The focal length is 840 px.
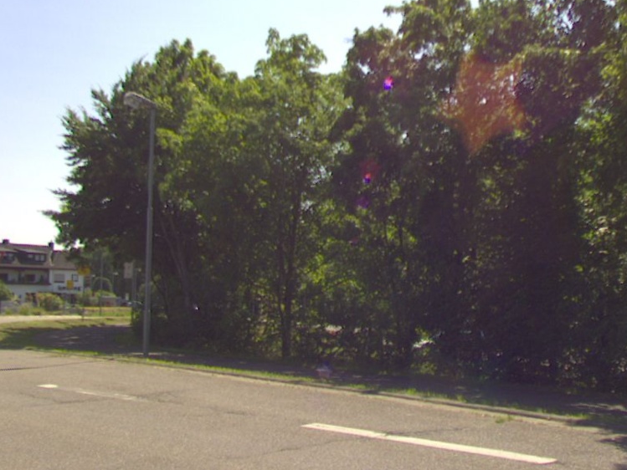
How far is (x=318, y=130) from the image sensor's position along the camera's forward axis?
24.7 m

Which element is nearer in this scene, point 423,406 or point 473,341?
point 423,406

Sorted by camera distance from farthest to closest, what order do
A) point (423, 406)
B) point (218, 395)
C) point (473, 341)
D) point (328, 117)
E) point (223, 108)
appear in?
point (223, 108) → point (328, 117) → point (473, 341) → point (218, 395) → point (423, 406)

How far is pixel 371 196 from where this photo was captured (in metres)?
19.8

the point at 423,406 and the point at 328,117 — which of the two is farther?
the point at 328,117

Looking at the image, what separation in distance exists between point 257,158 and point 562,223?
10.6 m

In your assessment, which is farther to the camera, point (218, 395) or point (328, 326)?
point (328, 326)

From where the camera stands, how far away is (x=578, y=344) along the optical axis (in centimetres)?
1573

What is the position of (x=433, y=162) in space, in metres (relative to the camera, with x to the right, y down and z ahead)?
(2.50, -1.45, 17.38)

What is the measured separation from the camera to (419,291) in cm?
2020

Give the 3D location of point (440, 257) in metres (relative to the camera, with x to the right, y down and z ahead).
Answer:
(2.93, 0.51, 19.07)

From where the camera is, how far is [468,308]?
18011 mm

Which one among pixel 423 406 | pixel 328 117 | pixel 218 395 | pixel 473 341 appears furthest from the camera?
pixel 328 117

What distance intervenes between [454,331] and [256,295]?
1184 centimetres

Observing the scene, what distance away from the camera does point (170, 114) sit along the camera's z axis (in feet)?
96.8

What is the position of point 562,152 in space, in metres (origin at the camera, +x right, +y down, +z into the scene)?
(4.89, -1.58, 16.36)

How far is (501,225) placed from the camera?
1734 cm

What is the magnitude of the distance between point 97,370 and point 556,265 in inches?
357

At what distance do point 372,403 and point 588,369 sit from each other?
703 cm

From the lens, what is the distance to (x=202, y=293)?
29.5m

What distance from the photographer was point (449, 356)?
18560 millimetres

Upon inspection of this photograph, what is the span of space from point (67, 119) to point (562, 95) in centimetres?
2145

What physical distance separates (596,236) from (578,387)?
9.48ft
